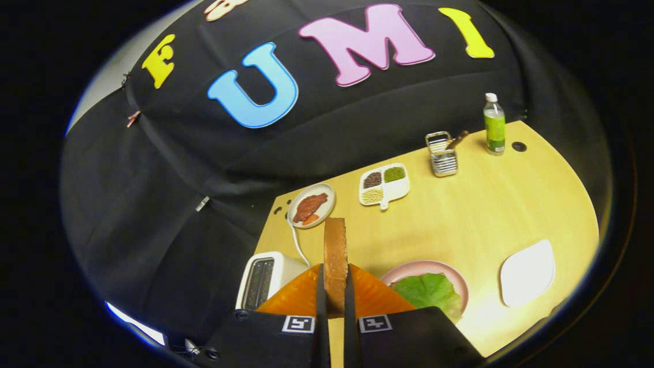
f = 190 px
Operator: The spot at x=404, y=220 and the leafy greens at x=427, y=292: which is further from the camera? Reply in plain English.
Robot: Between the leafy greens at x=427, y=292 and the spot at x=404, y=220, the one that lies farther from the camera is the spot at x=404, y=220.
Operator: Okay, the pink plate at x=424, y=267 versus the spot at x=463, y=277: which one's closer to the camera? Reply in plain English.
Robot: Between the spot at x=463, y=277 and the pink plate at x=424, y=267, the nearer to the camera turns out to be the spot at x=463, y=277.
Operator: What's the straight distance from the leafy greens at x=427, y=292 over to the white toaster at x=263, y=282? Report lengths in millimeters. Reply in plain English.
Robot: In the real scene, the leafy greens at x=427, y=292 and the white toaster at x=263, y=282 are separated by 304 millimetres, point to point.
